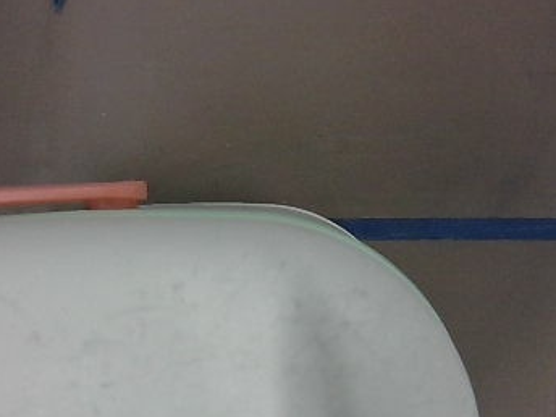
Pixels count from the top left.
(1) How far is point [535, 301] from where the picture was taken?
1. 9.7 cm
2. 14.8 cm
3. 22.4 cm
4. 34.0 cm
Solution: 4.
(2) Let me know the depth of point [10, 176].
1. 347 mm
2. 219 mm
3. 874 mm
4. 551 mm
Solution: 1.
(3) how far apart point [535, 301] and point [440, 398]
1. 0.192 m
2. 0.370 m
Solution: 1.
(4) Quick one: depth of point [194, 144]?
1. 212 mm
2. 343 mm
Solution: 2.
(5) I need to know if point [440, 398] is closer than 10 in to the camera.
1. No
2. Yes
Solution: 2.
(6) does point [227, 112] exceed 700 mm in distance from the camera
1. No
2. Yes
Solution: 1.
